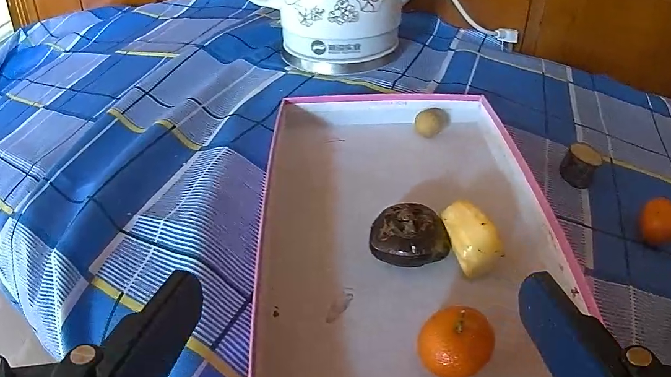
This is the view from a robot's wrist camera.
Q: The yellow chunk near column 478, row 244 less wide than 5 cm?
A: Yes
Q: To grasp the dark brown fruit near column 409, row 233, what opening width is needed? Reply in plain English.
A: About 4.8 cm.
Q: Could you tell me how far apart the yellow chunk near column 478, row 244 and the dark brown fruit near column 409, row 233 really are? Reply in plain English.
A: I get 4.2 cm.
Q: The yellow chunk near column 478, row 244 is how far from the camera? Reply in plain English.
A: 21.3 cm from the camera.
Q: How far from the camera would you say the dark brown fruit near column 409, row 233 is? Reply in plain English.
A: Around 22.1 cm.
